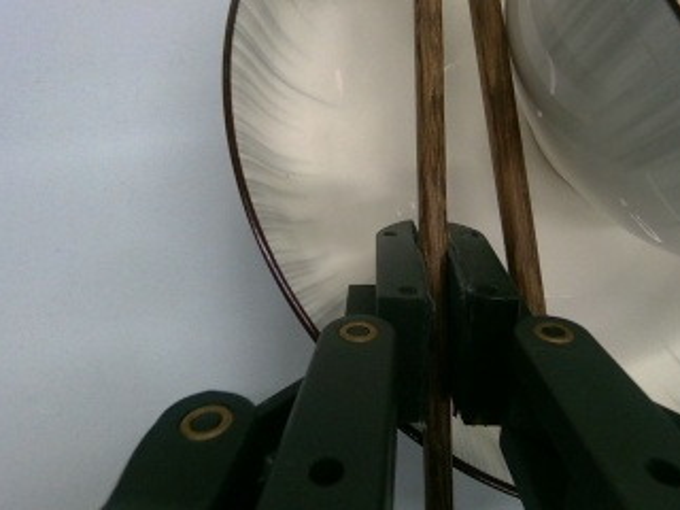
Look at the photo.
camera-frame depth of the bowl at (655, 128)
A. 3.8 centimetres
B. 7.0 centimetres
B

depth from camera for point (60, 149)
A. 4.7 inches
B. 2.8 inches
A

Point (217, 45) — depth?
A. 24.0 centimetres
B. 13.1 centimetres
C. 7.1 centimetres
B

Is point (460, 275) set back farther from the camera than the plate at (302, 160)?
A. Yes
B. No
B

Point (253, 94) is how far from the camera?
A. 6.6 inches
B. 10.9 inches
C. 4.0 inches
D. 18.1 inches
C

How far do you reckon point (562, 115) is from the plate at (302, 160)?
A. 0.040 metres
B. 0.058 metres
B

